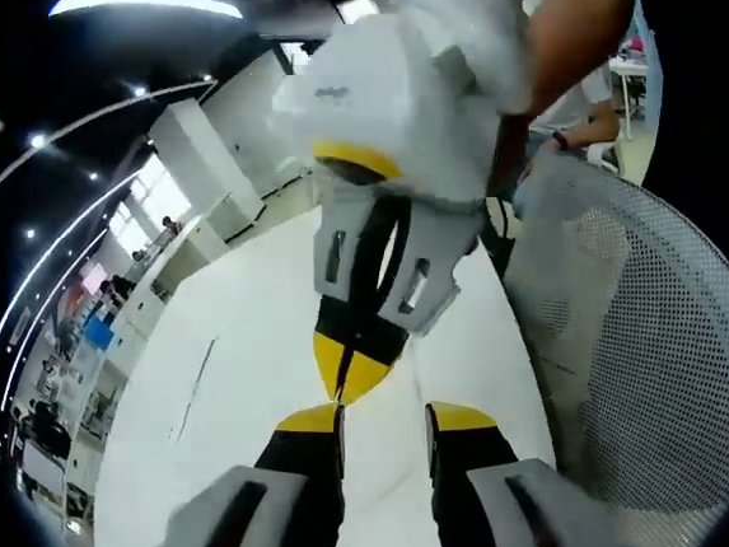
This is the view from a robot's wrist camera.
| the point at 270,157 depth from viewpoint | 177.9 inches. |
| the point at 537,167 depth from viewpoint | 8.7 inches. |
| the point at 468,103 depth from viewpoint | 2.3 inches. |
| the point at 377,163 depth from viewpoint | 2.8 inches. |
| the point at 546,191 depth from viewpoint | 8.3 inches. |
